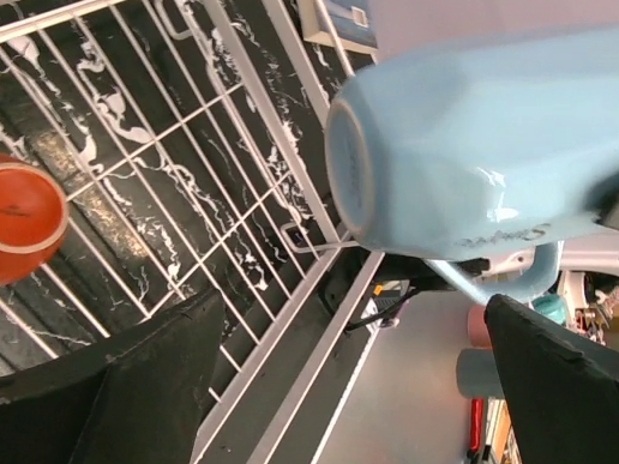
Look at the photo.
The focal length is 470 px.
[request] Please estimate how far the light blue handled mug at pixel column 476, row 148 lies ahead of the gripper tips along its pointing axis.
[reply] 0.019 m or so.
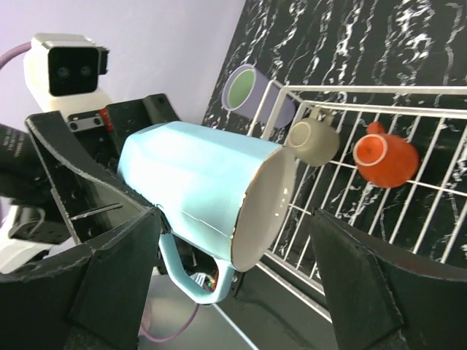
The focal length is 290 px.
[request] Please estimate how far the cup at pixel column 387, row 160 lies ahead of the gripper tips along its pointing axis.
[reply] 0.134 m or so.
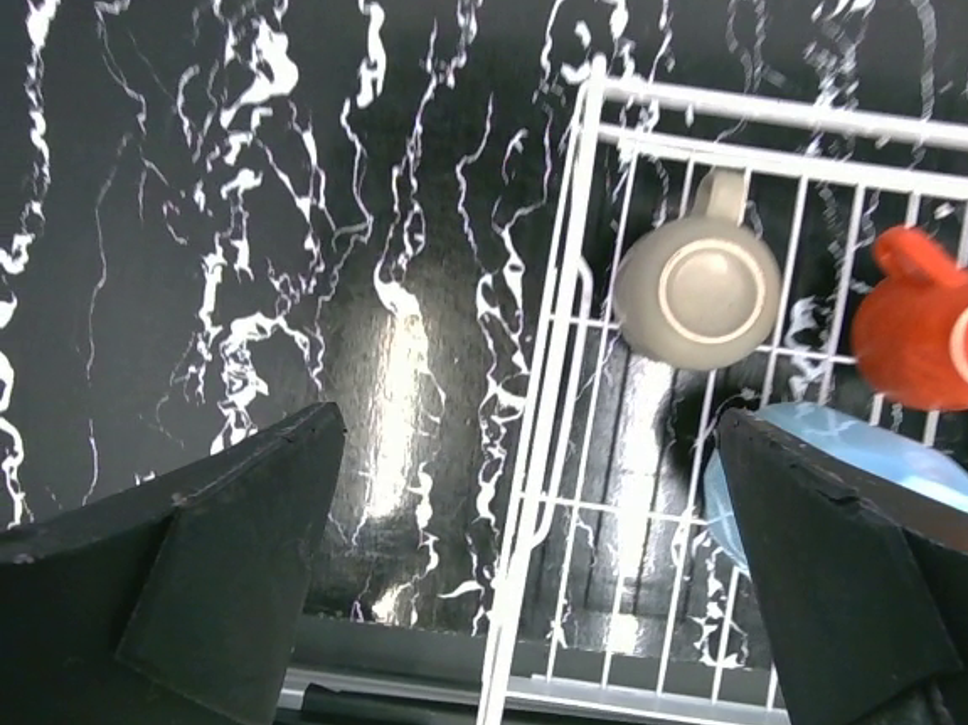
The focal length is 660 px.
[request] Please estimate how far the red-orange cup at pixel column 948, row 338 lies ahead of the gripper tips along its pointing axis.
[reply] 0.079 m or so.
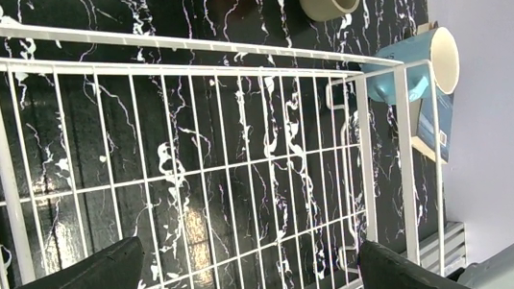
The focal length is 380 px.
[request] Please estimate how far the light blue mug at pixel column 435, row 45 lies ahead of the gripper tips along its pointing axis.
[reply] 0.361 m or so.
